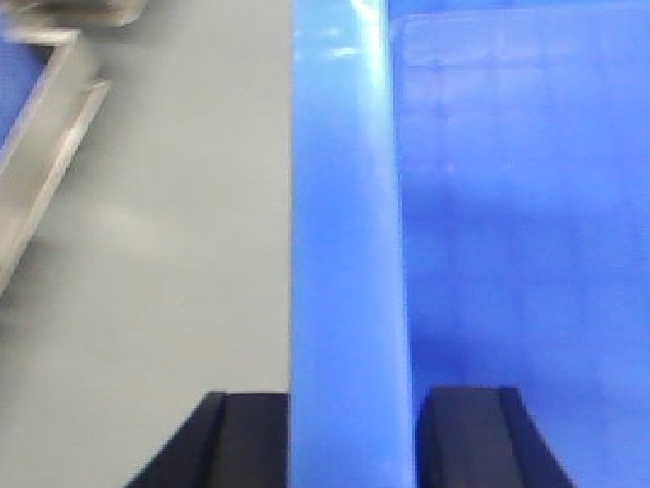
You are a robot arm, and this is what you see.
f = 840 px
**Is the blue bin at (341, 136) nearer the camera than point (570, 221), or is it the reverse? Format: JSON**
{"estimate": "blue bin at (341, 136)"}

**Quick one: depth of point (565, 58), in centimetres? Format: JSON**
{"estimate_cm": 32.0}

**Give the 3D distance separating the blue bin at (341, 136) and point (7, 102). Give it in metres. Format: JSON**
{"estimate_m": 1.116}

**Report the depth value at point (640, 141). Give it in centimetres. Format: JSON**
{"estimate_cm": 30.6}

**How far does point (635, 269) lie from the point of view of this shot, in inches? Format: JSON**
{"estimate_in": 11.3}

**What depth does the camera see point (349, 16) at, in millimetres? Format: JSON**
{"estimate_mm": 160}

